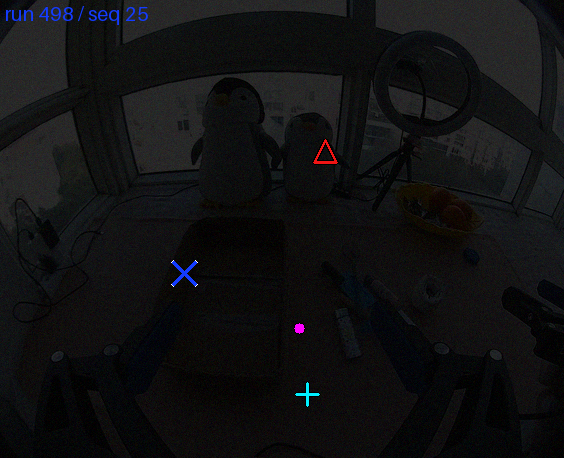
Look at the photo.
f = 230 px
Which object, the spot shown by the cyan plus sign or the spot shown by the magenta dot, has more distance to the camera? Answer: spot shown by the magenta dot
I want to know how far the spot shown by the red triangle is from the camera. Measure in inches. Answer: 18.8
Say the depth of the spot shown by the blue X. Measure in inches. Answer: 13.3
